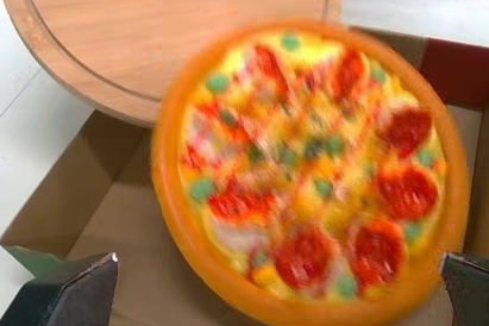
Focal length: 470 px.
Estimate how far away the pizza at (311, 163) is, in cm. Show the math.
Physical size ≈ 14.2 cm
Opposite edges: (220, 51), (405, 280)
Size in the image = √((405 − 220)² + (280 − 51)²) = 294 px
Depth = focal length × physical size / size in the image = 470 × 14.2 / 294 = 22.7 cm
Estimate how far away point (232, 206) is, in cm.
22.1
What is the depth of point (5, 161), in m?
0.32
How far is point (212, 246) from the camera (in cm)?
21.4
